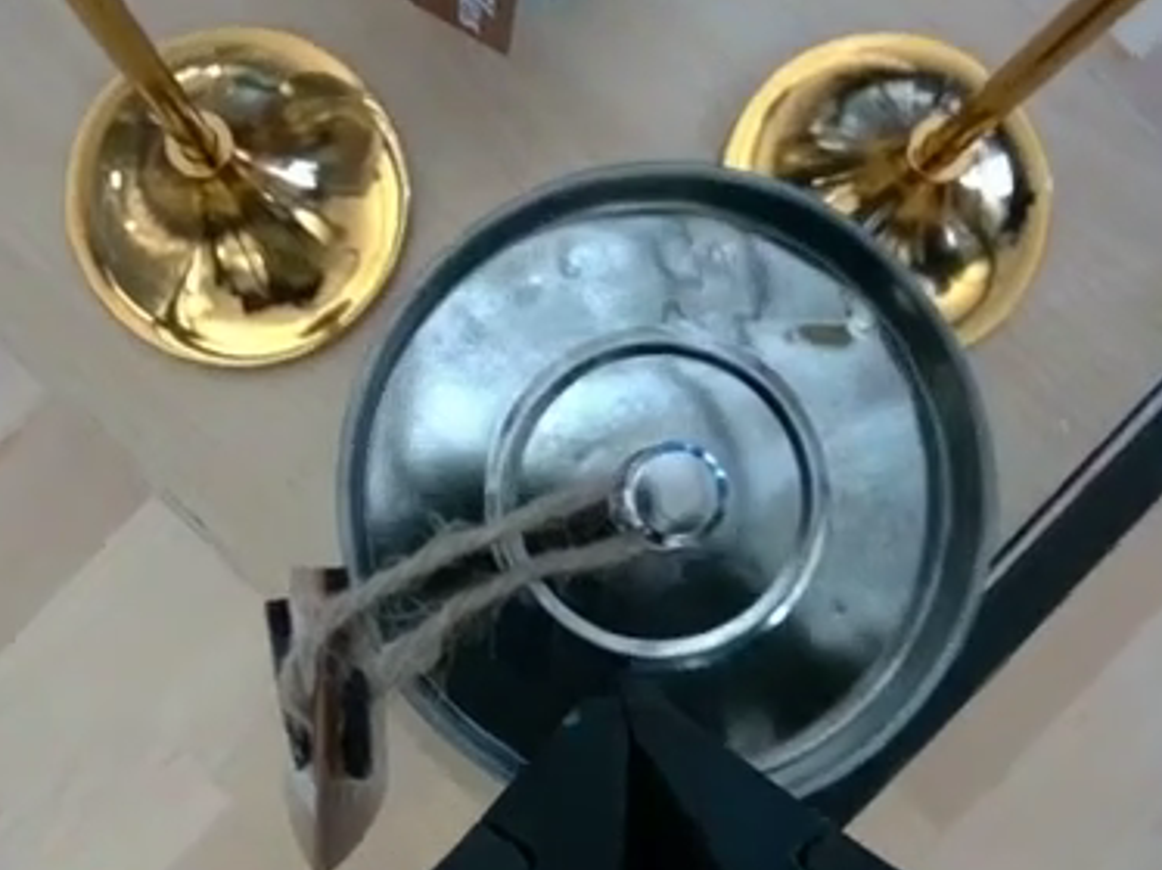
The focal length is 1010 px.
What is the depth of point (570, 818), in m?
0.075
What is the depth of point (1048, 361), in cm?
20.6
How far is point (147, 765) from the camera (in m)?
0.347
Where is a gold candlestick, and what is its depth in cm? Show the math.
Position in the image: (240, 172)
Opposite edges: (69, 181), (405, 181)
Apparent size = 405 − 69 = 336 px
Actual size ≈ 6.6 cm
Depth = focal length × actual size ÷ apparent size = 1010 × 6.6 ÷ 336 = 19.8 cm
